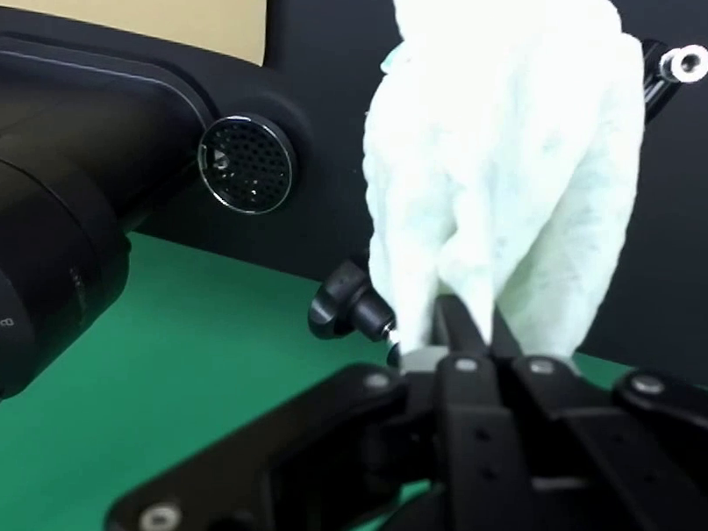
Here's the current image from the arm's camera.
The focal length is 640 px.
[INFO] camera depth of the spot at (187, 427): 27.0 in
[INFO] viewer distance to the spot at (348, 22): 20.2 in
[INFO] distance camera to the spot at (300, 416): 4.3 in
